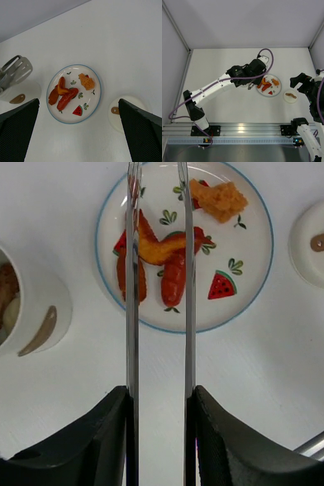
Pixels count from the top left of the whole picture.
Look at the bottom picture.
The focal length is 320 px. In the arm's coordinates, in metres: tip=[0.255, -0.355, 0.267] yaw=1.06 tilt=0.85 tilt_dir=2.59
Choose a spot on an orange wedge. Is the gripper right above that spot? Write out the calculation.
Orange wedge: at (161, 248)
Where the gripper would land: (153, 362)
Error right in the picture ≈ 0.010 m
Error up in the picture ≈ 0.126 m
Picture right, in the arm's axes = (cos(yaw), sin(yaw)) = (cos(1.06), sin(1.06)) = (0.489, 0.872)
Picture up, in the arm's axes = (-sin(yaw), cos(yaw)) = (-0.872, 0.489)
Move = error right × picture right + error up × picture up = 0.010 × (0.489, 0.872) + 0.126 × (-0.872, 0.489) = (-0.105, 0.070) m
New position = tip + move = (0.255, -0.355) + (-0.105, 0.070) = (0.150, -0.285) m
Length of the move = √((-0.105)² + 0.070²) = 0.126 m
Lined up (within 0.02 m)? 0.126 ≥ 0.02, so no
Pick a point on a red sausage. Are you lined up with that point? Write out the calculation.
Red sausage: at (174, 278)
Where the gripper would land: (153, 362)
Error right in the picture ≈ 0.023 m
Error up in the picture ≈ 0.096 m
Picture right, in the arm's axes = (cos(yaw), sin(yaw)) = (cos(1.06), sin(1.06)) = (0.489, 0.872)
Picture up, in the arm's axes = (-sin(yaw), cos(yaw)) = (-0.872, 0.489)
Move = error right × picture right + error up × picture up = 0.023 × (0.489, 0.872) + 0.096 × (-0.872, 0.489) = (-0.072, 0.067) m
New position = tip + move = (0.255, -0.355) + (-0.072, 0.067) = (0.183, -0.288) m
Length of the move = √((-0.072)² + 0.067²) = 0.098 m
Lined up (within 0.02 m)? 0.098 ≥ 0.02, so no
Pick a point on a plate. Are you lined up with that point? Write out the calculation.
Plate: at (251, 278)
Where the gripper would land: (153, 362)
Error right in the picture ≈ 0.118 m
Error up in the picture ≈ 0.100 m
Picture right, in the arm's axes = (cos(yaw), sin(yaw)) = (cos(1.06), sin(1.06)) = (0.489, 0.872)
Picture up, in the arm's axes = (-sin(yaw), cos(yaw)) = (-0.872, 0.489)
Move = error right × picture right + error up × picture up = 0.118 × (0.489, 0.872) + 0.100 × (-0.872, 0.489) = (-0.029, 0.152) m
New position = tip + move = (0.255, -0.355) + (-0.029, 0.152) = (0.226, -0.203) m
Length of the move = √((-0.029)² + 0.152²) = 0.155 m
Lined up (within 0.02 m)? 0.155 ≥ 0.02, so no
